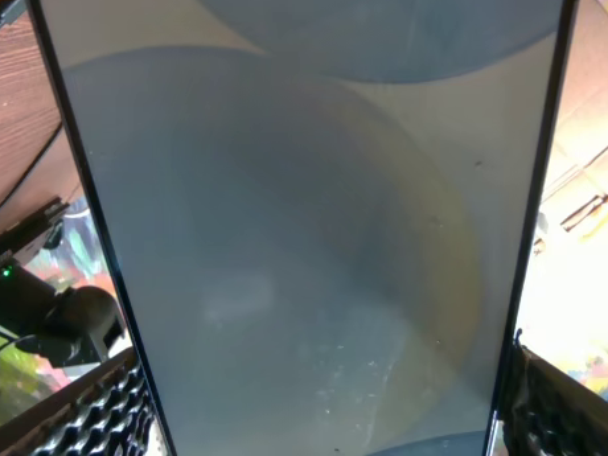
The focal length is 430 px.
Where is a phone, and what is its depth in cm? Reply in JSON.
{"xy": [308, 119], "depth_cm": 6.5}
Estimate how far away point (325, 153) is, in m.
0.067
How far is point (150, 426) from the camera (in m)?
0.090
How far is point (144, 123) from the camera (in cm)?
6.5
